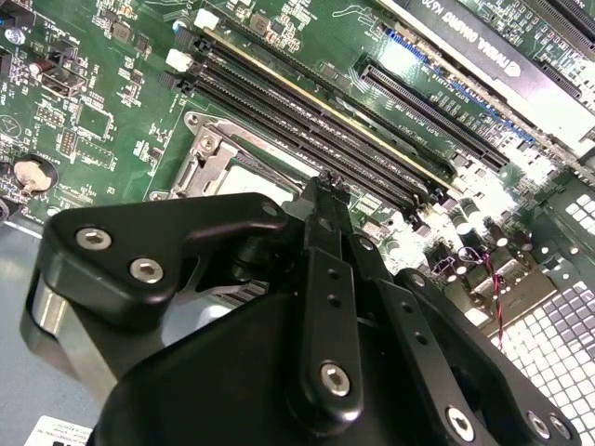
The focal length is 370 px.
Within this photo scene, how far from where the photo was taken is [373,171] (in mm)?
197

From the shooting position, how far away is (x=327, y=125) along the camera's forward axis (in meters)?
0.187

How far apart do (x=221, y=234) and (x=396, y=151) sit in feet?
0.318

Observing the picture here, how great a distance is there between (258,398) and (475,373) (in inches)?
2.36

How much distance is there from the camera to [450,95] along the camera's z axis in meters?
0.177

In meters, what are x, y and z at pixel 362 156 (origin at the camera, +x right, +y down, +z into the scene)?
(0.034, -0.034, 0.193)

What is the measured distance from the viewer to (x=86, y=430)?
6.85 inches

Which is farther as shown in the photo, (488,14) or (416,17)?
(488,14)

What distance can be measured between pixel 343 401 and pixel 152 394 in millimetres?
30

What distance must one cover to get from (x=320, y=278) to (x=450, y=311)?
0.046m

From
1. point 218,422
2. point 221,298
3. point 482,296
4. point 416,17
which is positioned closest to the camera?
point 218,422

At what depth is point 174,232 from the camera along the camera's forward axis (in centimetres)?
8.4

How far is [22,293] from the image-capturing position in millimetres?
202

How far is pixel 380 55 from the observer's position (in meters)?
0.168

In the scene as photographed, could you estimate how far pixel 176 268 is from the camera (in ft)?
0.248

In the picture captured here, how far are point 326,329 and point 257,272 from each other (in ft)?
0.135

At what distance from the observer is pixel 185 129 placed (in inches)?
7.62

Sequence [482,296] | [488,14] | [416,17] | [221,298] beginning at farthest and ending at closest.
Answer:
[221,298], [482,296], [488,14], [416,17]

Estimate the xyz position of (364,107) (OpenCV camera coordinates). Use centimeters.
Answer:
(3.4, -5.6, 18.1)

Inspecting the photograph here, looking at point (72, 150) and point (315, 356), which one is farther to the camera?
point (72, 150)

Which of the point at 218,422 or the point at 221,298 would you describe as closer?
the point at 218,422

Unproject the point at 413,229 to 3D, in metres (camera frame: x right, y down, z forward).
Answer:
(0.064, 0.004, 0.202)

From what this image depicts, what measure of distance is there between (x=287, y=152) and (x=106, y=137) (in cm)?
9.9
